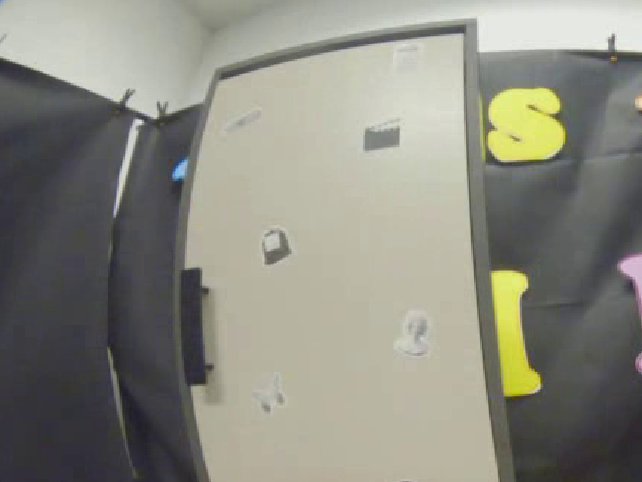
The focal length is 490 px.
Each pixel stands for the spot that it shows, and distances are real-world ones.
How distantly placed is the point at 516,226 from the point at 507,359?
0.321m

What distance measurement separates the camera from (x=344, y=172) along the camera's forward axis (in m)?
0.513

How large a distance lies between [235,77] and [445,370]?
0.510 metres

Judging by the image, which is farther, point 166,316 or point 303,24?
point 303,24

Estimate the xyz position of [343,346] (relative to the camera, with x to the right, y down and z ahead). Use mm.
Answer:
(20, 112, 447)

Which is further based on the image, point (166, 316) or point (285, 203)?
point (166, 316)

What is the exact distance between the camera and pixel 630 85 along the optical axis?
38.14 inches

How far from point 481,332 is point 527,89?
0.872 m

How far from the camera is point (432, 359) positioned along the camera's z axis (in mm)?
424

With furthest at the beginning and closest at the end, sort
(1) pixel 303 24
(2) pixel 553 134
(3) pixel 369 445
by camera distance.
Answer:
(1) pixel 303 24, (2) pixel 553 134, (3) pixel 369 445

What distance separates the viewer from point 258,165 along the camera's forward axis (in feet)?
1.827

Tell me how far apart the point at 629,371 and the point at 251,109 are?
2.766ft

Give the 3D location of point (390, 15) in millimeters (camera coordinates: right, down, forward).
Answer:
(125, -893, 1511)

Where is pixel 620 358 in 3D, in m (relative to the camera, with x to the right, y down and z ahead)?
(0.568, 0.249, 0.747)

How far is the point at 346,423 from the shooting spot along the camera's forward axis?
1.401 feet

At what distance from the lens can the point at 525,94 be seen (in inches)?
40.87

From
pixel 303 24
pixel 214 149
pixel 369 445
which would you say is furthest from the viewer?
pixel 303 24

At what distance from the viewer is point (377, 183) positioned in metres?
0.498

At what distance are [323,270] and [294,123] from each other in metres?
0.211

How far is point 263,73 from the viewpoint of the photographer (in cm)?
61.3

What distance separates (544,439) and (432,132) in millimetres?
687

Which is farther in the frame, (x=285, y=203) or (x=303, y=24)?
(x=303, y=24)

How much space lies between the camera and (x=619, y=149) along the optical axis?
35.71 inches
